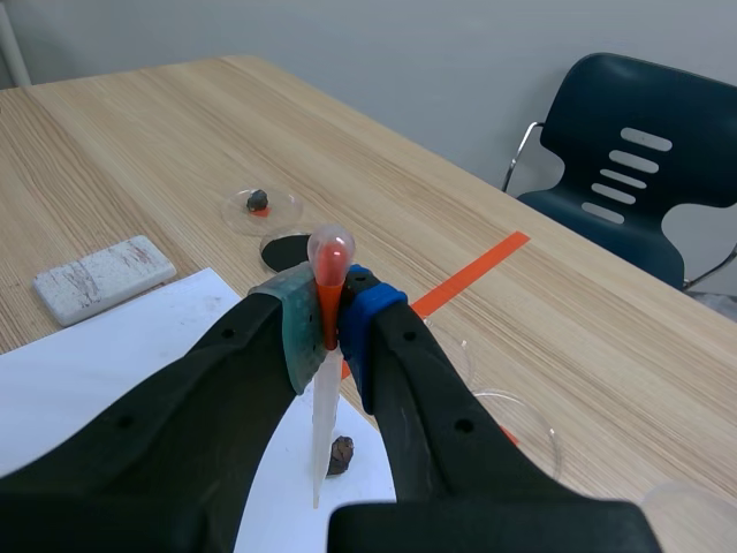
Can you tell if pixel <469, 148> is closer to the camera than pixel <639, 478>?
nope
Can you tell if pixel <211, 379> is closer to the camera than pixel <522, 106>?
yep
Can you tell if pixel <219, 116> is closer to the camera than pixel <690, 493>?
nope
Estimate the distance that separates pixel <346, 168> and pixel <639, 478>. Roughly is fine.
0.47 m
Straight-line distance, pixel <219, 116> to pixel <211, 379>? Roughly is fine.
0.67 m
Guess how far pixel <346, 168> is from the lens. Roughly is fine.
0.61 m
